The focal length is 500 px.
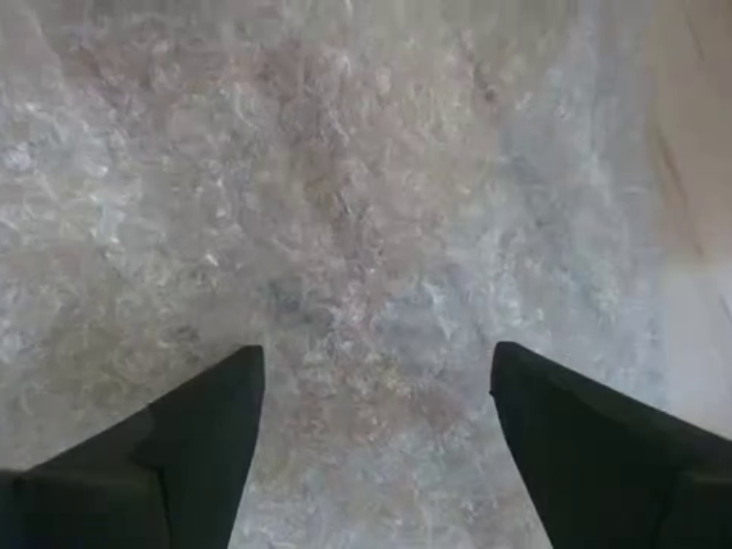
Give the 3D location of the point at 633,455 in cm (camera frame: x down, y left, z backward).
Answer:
(2.3, -3.4, -6.6)

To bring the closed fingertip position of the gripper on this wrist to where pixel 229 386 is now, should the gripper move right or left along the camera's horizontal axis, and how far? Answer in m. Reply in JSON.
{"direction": "left", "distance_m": 0.024}

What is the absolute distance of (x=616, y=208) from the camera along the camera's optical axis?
165 millimetres

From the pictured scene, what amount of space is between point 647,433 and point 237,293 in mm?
80

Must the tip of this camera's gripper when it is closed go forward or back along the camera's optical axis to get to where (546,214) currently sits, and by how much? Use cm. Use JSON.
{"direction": "forward", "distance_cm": 4.2}

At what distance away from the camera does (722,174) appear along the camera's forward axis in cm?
19.2

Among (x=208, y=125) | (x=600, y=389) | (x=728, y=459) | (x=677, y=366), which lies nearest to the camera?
(x=728, y=459)

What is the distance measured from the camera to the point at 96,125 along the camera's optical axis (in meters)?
0.099

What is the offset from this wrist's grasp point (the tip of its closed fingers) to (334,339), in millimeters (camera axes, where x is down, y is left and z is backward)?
(-3, 10, -9)

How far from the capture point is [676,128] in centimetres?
18.3

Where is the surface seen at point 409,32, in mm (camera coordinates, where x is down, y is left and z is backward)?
(-66, -12, -136)

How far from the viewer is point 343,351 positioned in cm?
11.9

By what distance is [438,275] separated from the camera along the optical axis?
5.22 inches

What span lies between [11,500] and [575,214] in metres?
0.157

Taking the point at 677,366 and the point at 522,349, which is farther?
the point at 677,366

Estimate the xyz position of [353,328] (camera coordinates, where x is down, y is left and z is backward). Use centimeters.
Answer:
(1.3, 0.3, -12.1)

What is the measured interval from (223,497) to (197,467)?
0.049ft

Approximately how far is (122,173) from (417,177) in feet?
0.237

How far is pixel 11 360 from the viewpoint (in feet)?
0.291

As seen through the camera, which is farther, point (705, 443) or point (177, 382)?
point (177, 382)

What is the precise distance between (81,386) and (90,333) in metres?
0.011

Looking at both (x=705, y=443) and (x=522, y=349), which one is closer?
(x=705, y=443)

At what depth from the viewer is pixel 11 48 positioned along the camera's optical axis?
0.306 feet

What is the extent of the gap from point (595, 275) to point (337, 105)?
0.312ft

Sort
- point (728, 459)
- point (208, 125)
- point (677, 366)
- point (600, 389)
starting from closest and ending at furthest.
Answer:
1. point (728, 459)
2. point (600, 389)
3. point (208, 125)
4. point (677, 366)

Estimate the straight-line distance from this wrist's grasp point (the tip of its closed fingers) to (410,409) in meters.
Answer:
0.024

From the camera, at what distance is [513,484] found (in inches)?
5.39
